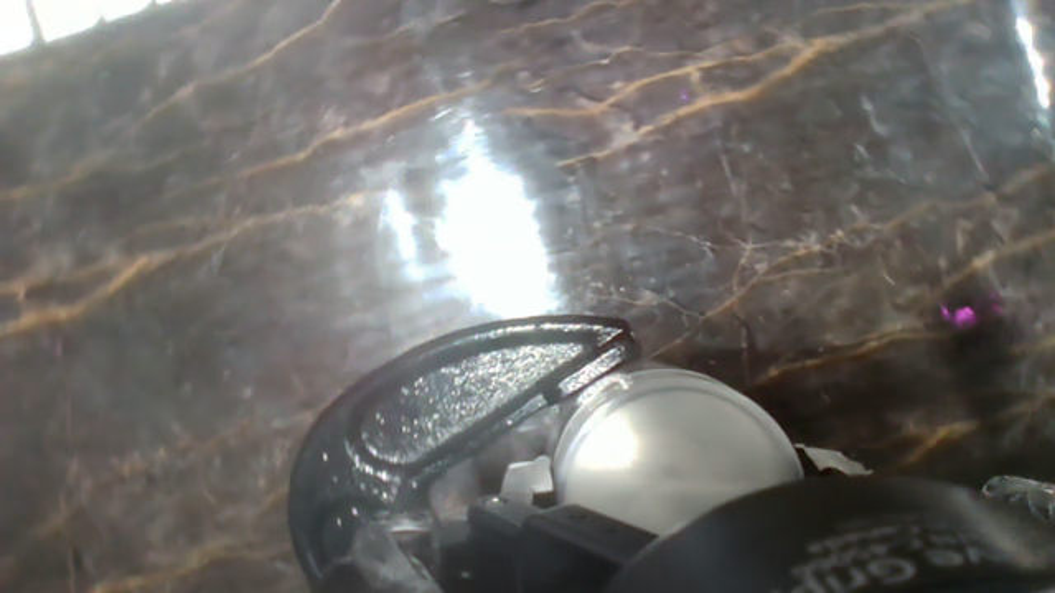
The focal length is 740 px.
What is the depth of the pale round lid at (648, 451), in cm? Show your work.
Real span ≈ 6.0 cm
Edge pixels: (557, 490), (757, 405)
Span in the image = √((757 - 557)² + (490 - 405)²) = 217 px
Depth = focal length × real span / span in the image = 740 × 6.0 / 217 = 20.5 cm
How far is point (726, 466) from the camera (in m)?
0.202
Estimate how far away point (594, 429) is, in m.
0.207
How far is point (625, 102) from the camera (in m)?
0.271
